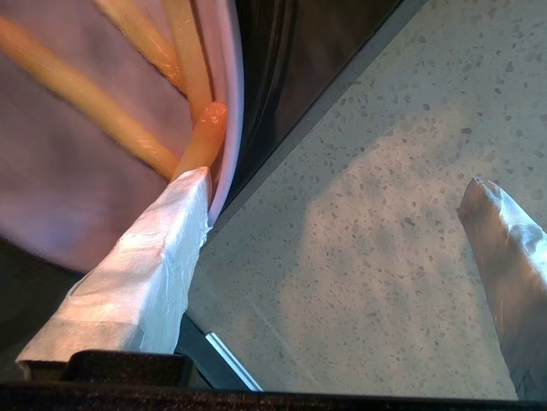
Under 9 centimetres from the camera, point (454, 236)? Answer yes or no.
No
Depth reading at point (521, 233)?
Point (521, 233) lies at roughly 8.9 centimetres from the camera.
Depth estimate for point (13, 318), please.
Along the camera's viewing axis, point (13, 318) is 24.0 centimetres out.
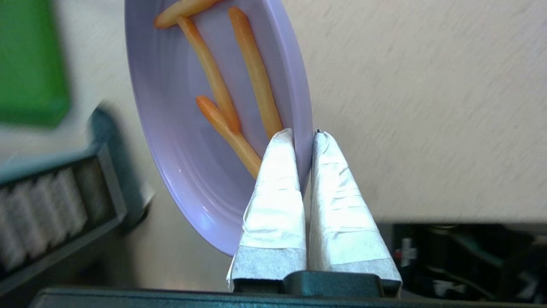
Under 39 centimetres from the camera, point (188, 204)? Answer yes or no.
Yes
Depth reading at point (196, 60)?
Point (196, 60) lies at roughly 19.7 centimetres from the camera.
Depth estimate for point (90, 249), please.
Along the camera's viewing axis, point (90, 249) is 33.7 centimetres out.
